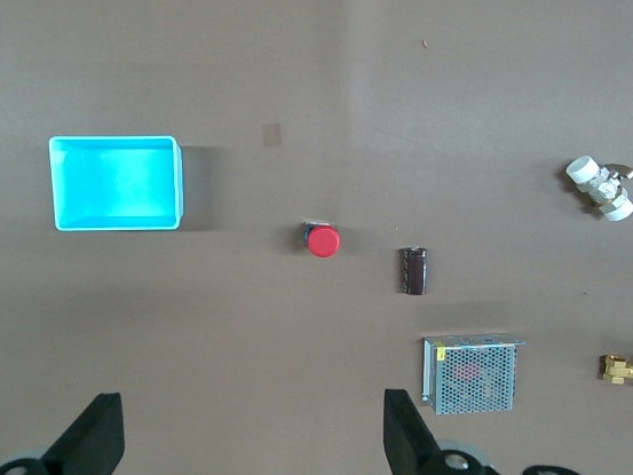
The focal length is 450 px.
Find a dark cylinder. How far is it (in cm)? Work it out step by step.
Pixel: (413, 270)
Edge pixels: (412, 247), (412, 294)
Size in pixels = 294 - 247 = 47 px
Physical size ≈ 6.3 cm
Depth = focal length × physical size / size in pixels = 450 × 6.3 / 47 = 60.3 cm
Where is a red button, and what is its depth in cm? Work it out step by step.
Pixel: (323, 239)
Edge pixels: (306, 242), (340, 242)
Size in pixels = 340 - 306 = 34 px
Physical size ≈ 4.1 cm
Depth = focal length × physical size / size in pixels = 450 × 4.1 / 34 = 54.3 cm
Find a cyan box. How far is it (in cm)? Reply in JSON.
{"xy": [116, 183], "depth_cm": 58.5}
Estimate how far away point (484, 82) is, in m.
0.585
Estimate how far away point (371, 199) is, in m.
0.603
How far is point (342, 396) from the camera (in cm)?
64.2
